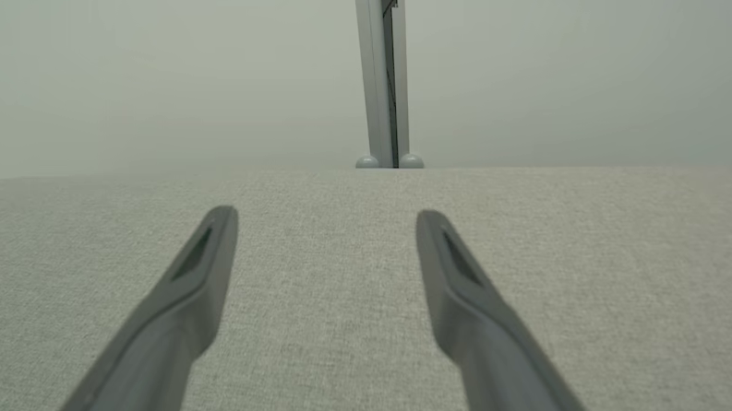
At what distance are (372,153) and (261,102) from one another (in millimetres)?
193

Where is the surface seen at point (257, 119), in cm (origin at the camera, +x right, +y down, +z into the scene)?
(-17.8, -14.1, 71.8)

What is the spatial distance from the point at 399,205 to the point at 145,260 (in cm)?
19.4

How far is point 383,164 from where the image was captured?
73.1cm

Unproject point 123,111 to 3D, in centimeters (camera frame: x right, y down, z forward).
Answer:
(-42.4, -16.5, 74.9)

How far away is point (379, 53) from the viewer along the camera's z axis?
25.26 inches

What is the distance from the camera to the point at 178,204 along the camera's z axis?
0.393 m

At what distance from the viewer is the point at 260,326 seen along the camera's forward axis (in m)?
0.251

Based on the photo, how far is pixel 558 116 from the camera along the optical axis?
25.42 inches

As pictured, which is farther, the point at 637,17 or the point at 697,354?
the point at 637,17

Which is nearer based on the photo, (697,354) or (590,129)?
(697,354)

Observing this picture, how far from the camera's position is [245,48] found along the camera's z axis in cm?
66.0

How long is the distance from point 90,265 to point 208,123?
46.4 cm

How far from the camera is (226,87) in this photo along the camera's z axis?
2.284 ft

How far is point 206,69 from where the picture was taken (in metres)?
0.687

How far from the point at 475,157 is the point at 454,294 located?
638 mm

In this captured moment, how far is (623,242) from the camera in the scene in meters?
0.297

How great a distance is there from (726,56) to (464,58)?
0.315 metres

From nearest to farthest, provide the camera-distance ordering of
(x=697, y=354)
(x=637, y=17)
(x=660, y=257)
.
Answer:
(x=697, y=354), (x=660, y=257), (x=637, y=17)

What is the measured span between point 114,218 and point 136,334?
357 millimetres

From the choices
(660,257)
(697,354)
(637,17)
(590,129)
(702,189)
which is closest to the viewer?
(697,354)

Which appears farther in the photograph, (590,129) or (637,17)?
(590,129)

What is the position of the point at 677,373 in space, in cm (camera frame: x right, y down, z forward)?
(14.0, 7.6, 21.2)
